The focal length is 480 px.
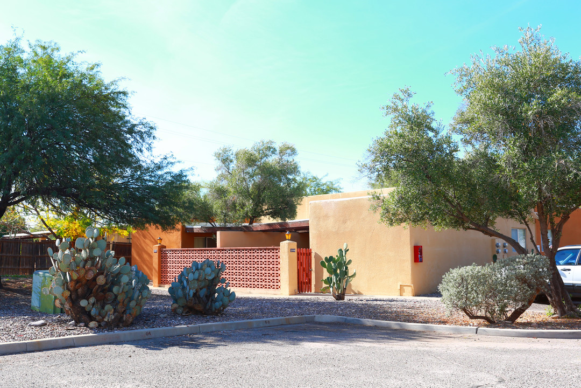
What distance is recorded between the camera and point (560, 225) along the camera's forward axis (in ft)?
32.6

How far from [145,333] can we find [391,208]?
573 centimetres

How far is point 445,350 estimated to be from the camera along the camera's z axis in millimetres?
6758

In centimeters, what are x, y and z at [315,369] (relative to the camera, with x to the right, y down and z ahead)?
(29, 200, 546)

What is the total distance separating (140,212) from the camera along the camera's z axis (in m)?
13.8

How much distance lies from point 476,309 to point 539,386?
15.9ft

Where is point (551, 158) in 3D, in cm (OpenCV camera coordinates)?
(454, -62, 833)

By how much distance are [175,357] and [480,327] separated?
5.48 m

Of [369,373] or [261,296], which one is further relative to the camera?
[261,296]

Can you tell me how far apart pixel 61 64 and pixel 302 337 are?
10.8 metres

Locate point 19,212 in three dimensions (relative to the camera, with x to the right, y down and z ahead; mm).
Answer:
(-9906, 679, 17469)

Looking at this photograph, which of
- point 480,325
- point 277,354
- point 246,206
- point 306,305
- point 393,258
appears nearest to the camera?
point 277,354

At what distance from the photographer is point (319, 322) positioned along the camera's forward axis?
9898 millimetres

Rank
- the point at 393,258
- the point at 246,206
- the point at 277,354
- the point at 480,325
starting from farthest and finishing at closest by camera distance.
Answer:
1. the point at 246,206
2. the point at 393,258
3. the point at 480,325
4. the point at 277,354

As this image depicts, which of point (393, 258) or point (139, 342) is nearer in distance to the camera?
point (139, 342)

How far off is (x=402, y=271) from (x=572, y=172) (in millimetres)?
7493

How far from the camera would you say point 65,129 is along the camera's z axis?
457 inches

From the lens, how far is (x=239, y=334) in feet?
27.1

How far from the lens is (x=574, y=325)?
8898 millimetres

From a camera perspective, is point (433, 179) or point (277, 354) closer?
point (277, 354)

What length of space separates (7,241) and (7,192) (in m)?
12.9

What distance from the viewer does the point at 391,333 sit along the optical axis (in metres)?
8.53

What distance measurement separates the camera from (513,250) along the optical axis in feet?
65.3
